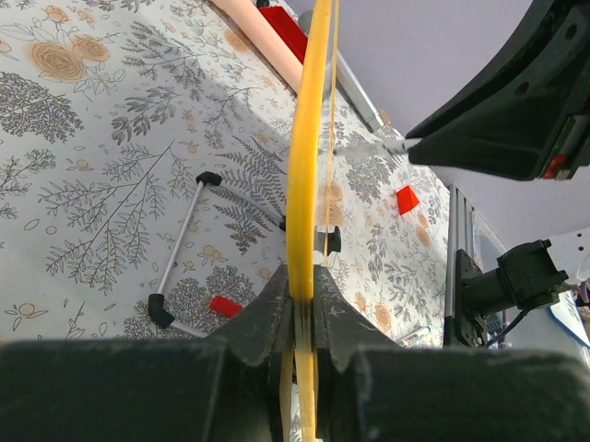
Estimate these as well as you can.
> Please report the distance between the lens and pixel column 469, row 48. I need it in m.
0.695 m
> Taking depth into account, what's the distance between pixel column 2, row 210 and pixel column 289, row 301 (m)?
0.236 m
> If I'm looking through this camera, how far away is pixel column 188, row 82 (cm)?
43.2 cm
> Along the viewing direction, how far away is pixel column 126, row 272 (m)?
0.287 m
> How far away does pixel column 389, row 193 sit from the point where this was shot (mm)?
631 mm
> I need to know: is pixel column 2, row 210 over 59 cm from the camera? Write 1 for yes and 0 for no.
0
